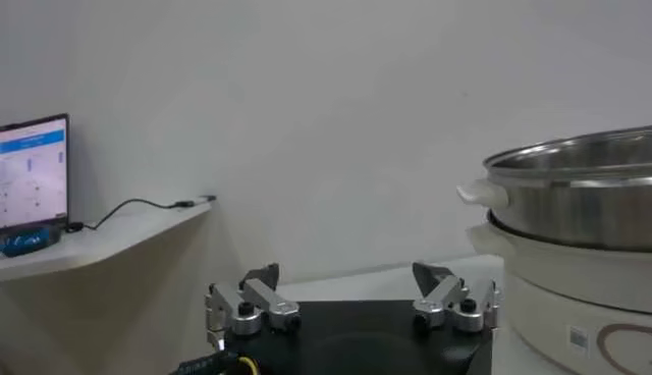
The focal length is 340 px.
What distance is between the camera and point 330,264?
0.726 m

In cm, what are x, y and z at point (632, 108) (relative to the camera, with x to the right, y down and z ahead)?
(55.9, -15.1, 61.1)

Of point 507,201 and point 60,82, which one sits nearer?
point 507,201

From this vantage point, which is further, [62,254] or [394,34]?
[394,34]

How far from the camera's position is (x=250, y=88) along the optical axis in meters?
0.687

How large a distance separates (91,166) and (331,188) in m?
0.552

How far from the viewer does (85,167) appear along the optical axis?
0.757 m

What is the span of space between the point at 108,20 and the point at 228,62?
0.277 metres

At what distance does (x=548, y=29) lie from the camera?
23.80 inches

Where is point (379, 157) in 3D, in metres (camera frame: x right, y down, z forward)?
(0.102, -0.067, 0.678)

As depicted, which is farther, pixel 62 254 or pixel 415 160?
pixel 415 160

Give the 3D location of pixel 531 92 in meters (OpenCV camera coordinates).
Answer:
(0.381, -0.185, 0.626)

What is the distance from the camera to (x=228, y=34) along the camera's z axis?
2.214 feet

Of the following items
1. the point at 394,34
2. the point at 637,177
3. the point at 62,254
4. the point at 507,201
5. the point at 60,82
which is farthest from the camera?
the point at 60,82

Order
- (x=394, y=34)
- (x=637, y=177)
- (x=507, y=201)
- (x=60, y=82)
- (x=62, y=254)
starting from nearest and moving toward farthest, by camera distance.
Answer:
1. (x=637, y=177)
2. (x=507, y=201)
3. (x=62, y=254)
4. (x=394, y=34)
5. (x=60, y=82)

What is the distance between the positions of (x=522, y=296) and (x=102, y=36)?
2.938ft

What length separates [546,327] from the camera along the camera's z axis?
1.136 ft

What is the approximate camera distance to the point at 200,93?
0.700 metres

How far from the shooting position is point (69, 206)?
0.699 m

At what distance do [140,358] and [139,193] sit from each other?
0.413 metres

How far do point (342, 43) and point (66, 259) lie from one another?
564 mm

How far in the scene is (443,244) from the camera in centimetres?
69.2

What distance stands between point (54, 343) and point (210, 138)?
0.678 metres
